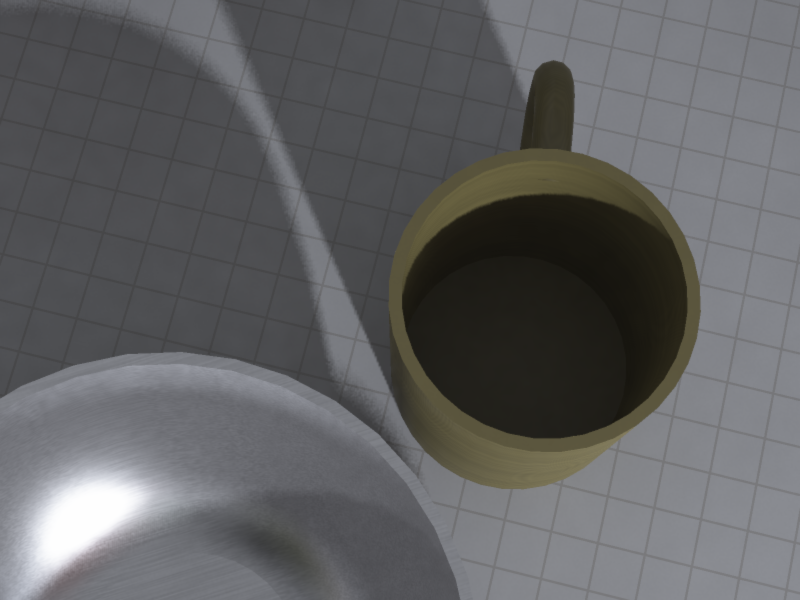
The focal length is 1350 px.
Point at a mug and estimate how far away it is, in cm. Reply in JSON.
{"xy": [538, 306], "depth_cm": 39.6}
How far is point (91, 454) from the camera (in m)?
0.365
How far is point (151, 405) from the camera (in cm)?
35.6
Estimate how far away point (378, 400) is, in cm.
39.4
